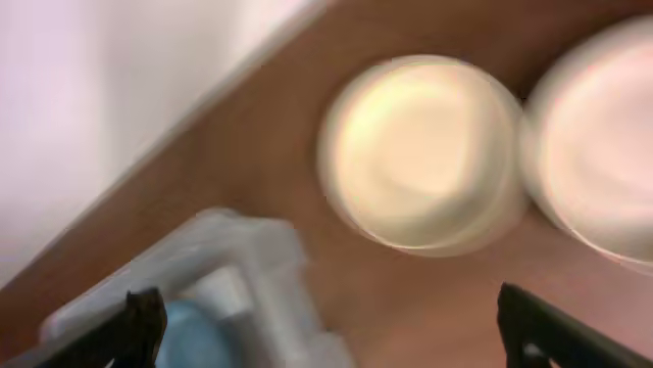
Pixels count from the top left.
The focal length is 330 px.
**Is the claw currently positioned left of the container at pixel (235,267)?**
no

**which way from the jaws is the cream bowls at pixel (423,153) in the image, right or left?**
right

**Toward the container at pixel (235,267), does the cream bowls at pixel (423,153) need to move up or down in the image?**
down

